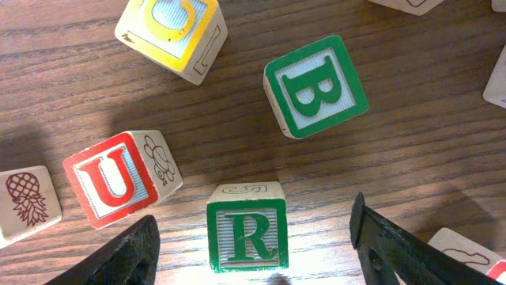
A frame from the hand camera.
Were the pineapple block seen at (x=28, y=203) moved across to the gripper's other side, would it appear left of the gripper in the image?
A) no
B) yes
-> A
For a vector drawn from the yellow block seen at (x=171, y=32) to the pineapple block seen at (x=28, y=203) in image coordinates, does its horizontal component point right or left?
A) right
B) left
-> B
If you slide a sheet of paper up over the printed photo from its bottom edge, which of the pineapple block seen at (x=28, y=203) or the yellow block seen at (x=171, y=32) gets hidden first?
A) the pineapple block
B) the yellow block
-> A
If the image is covered over from the bottom upward, is the yellow block seen at (x=171, y=32) hidden before the pineapple block seen at (x=28, y=203)?
A) yes
B) no
-> B
